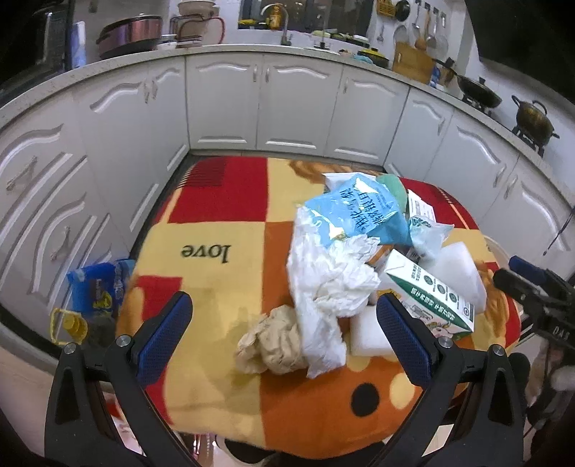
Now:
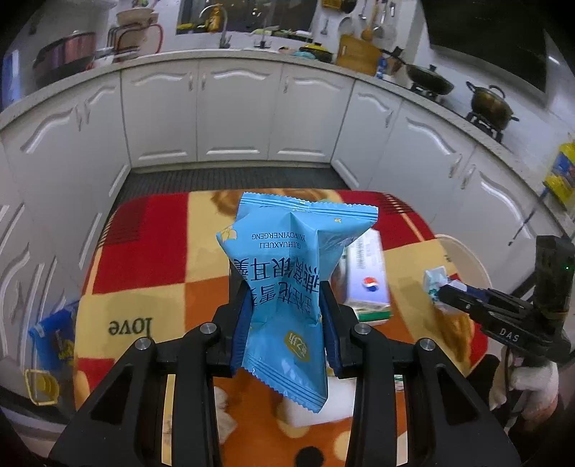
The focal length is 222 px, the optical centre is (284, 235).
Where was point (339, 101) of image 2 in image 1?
[395, 106]
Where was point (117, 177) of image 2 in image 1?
[176, 155]
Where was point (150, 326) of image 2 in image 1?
[227, 251]
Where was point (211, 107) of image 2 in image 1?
[273, 99]
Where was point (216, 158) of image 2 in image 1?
[274, 149]
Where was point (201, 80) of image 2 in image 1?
[265, 73]
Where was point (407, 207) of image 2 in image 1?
[455, 200]
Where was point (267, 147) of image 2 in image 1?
[324, 144]
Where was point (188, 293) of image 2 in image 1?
[267, 230]
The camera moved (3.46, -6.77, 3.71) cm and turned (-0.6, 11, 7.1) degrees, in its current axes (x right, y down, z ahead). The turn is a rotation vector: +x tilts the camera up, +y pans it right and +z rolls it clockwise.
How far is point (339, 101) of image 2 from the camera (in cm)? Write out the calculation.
Match in image 1: (395, 106)
Lens distortion: too large to triangulate
Depth ≈ 118.9 cm
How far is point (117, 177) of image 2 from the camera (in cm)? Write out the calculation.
Match in image 1: (176, 155)
Lens distortion: too large to triangulate
Depth ≈ 93.8 cm
